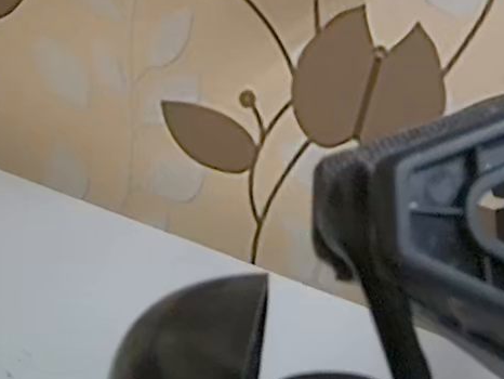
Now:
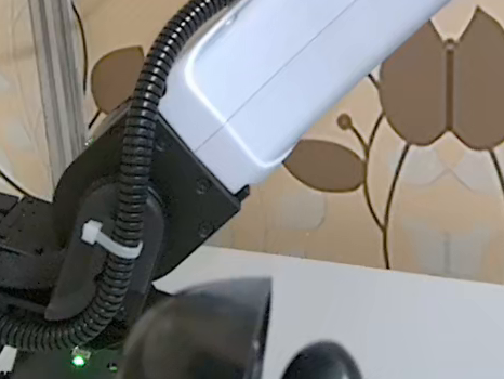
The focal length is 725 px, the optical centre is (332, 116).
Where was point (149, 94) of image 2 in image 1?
moved
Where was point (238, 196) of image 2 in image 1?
moved
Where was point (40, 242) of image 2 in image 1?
moved
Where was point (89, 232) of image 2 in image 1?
moved
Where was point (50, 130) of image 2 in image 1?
out of view
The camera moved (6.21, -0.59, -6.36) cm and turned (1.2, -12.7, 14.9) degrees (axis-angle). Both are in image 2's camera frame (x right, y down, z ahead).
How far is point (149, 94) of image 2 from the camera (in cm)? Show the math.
Same point in image 1: it moved, so can't triangulate
Depth ≈ 27.5 cm
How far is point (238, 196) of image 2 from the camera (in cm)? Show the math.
Same point in image 1: it moved, so can't triangulate
Depth ≈ 29.4 cm
